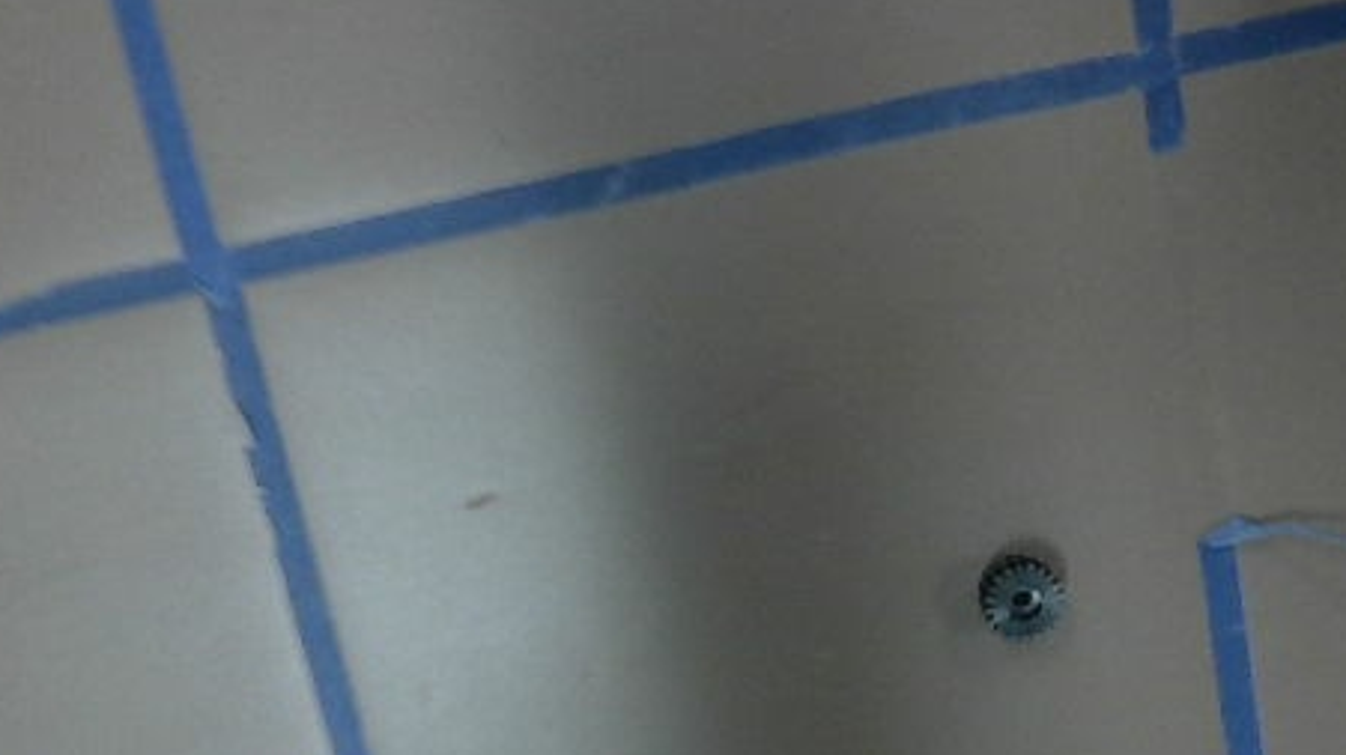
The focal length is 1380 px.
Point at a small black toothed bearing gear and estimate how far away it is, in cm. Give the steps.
Pixel: (1022, 592)
Endpoints: (989, 565), (1052, 628)
Size in the image = √((1052 − 989)² + (628 − 565)²) = 89 px
Real size ≈ 2.5 cm
Distance = focal length × real size / size in the image = 1380 × 2.5 / 89 = 38.8 cm
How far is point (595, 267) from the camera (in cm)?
35.3
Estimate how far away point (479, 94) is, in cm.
34.3
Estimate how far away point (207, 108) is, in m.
0.341
